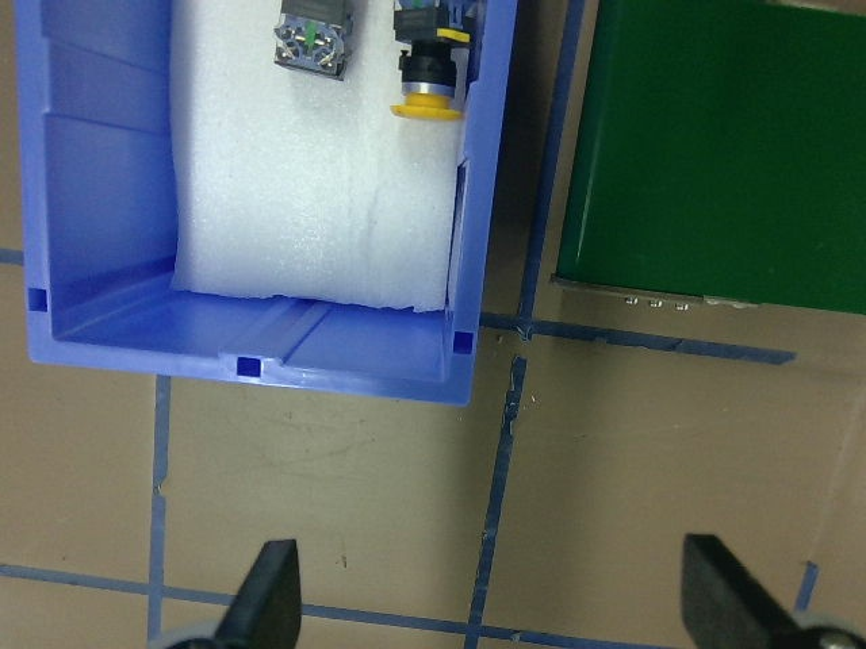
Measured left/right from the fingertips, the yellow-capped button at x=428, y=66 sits 1.8 cm left.
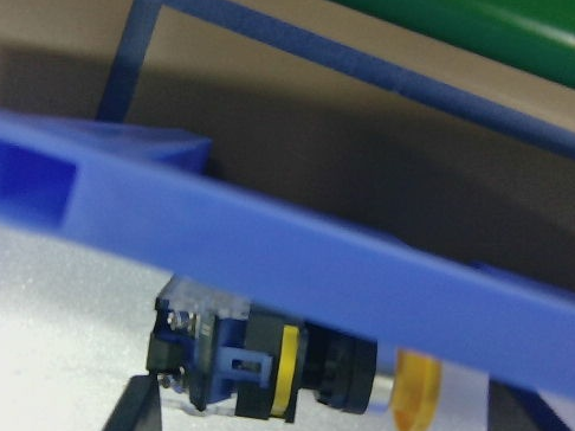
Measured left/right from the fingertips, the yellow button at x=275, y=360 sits 1.3 cm left.
